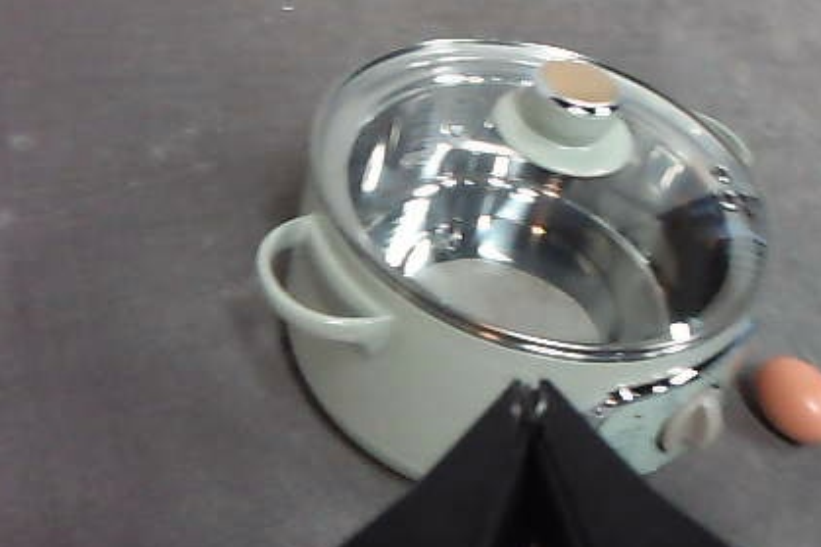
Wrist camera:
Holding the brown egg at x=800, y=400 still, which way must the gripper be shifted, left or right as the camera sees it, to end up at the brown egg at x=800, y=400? Right.
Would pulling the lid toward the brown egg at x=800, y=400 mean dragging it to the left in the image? No.
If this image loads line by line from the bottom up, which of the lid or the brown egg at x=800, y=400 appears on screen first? The brown egg.
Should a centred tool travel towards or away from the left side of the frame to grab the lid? Away from.
